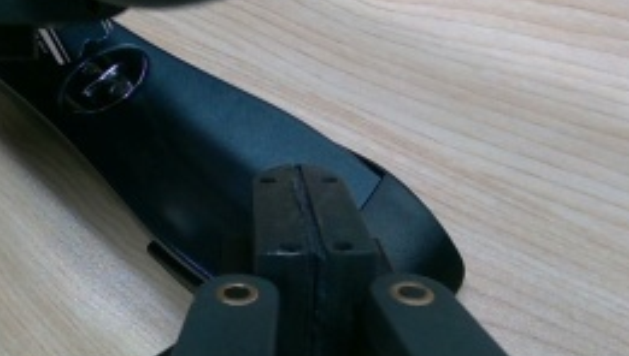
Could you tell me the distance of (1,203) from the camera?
0.467 feet

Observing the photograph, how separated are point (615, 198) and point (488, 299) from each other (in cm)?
4.1

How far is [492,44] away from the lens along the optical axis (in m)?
0.165

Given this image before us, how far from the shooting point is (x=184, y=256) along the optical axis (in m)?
0.114

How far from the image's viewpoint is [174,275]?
0.122 m

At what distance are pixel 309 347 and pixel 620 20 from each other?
0.151 m

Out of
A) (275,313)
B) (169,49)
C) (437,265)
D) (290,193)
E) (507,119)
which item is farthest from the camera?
(169,49)

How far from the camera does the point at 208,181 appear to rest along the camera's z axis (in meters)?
0.126

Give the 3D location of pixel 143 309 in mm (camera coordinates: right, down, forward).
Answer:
(-41, 32, 122)

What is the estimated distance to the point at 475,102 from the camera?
0.153 m

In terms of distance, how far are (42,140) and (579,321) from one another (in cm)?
15.1

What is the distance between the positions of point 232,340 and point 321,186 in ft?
0.121

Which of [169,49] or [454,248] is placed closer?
[454,248]

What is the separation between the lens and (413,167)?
14.2cm

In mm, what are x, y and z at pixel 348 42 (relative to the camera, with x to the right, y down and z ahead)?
(10, -44, 170)

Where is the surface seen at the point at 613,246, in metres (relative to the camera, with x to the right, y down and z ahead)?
(0.066, 0.015, 0.126)

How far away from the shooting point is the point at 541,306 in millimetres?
119

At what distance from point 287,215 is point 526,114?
10.0 centimetres

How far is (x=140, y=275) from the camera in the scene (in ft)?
0.419

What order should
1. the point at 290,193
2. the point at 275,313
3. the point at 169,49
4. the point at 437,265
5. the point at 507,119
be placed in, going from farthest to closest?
1. the point at 169,49
2. the point at 507,119
3. the point at 437,265
4. the point at 290,193
5. the point at 275,313

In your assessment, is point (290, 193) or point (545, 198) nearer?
point (290, 193)

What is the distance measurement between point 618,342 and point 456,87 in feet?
0.248

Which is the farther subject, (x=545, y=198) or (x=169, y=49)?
(x=169, y=49)
